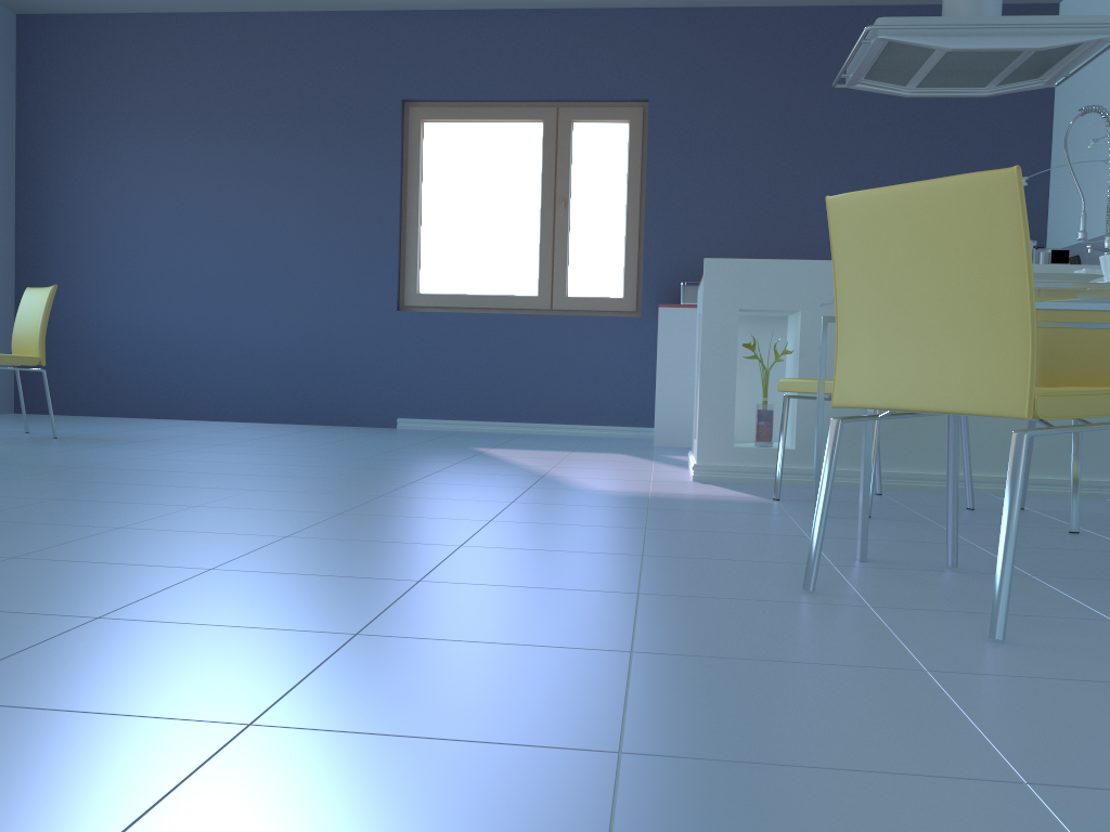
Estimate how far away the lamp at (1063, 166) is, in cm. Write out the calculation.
Edges: (1023, 184), (1105, 159)
True span ≈ 41.7 cm
Span in pixels = √((1105 - 1023)² + (184 - 159)²) = 86 px
Focal length ≈ 960 px
Depth = focal length · true span / span in pixels = 960 · 41.7 / 86 = 465.5 cm
